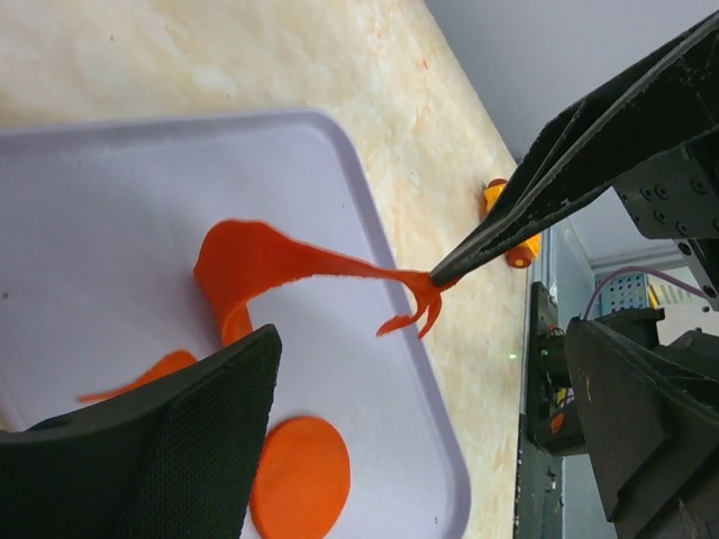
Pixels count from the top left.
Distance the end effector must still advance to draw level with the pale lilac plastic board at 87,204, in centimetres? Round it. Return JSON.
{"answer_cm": 5}
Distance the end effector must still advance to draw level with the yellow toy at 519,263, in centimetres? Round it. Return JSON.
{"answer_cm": 28}
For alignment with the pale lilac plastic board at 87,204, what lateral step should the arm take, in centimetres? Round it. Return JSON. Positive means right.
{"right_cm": -13}
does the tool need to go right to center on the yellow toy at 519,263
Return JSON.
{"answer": true}
